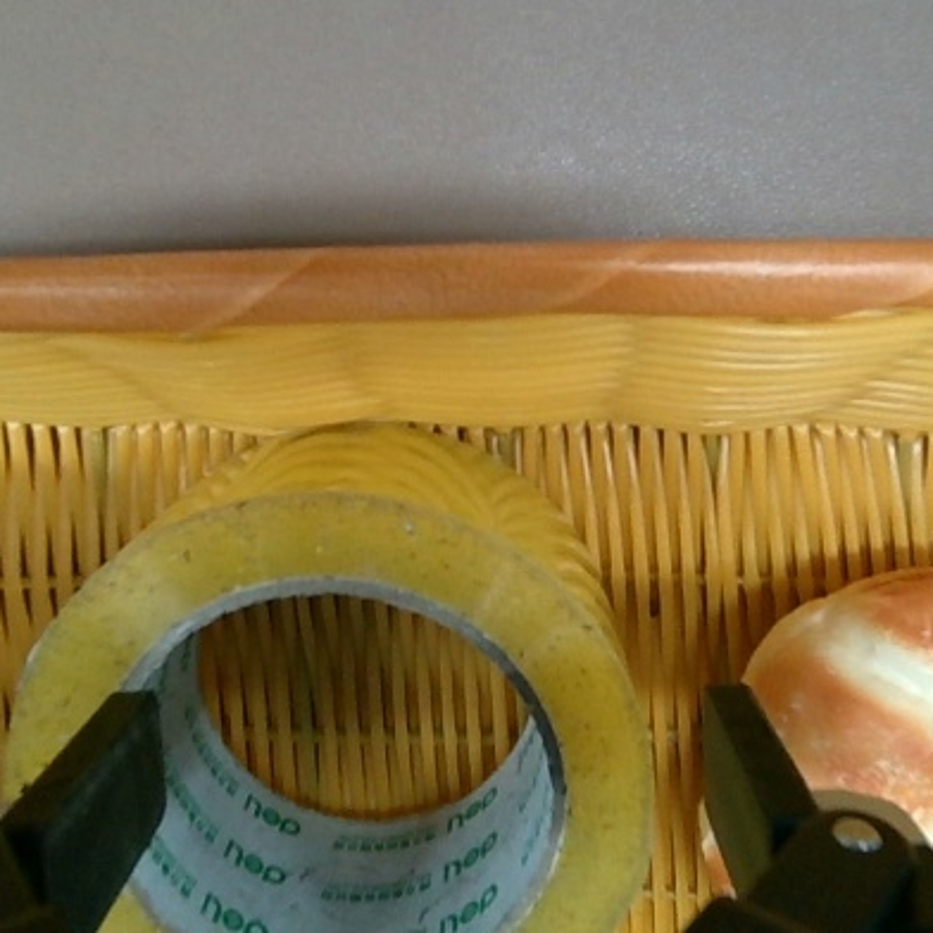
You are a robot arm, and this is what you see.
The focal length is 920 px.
Prompt: If the croissant located at (903, 689) and the tape located at (353, 708) traded places in a tray, with the tape located at (353, 708) moving to where the croissant located at (903, 689) is, which way in the image would the tape located at (353, 708) move, right or left?
Response: right

Prompt: If the tape located at (353, 708) were slid straight toward the croissant located at (903, 689), would it move right or left across the image?
Response: right

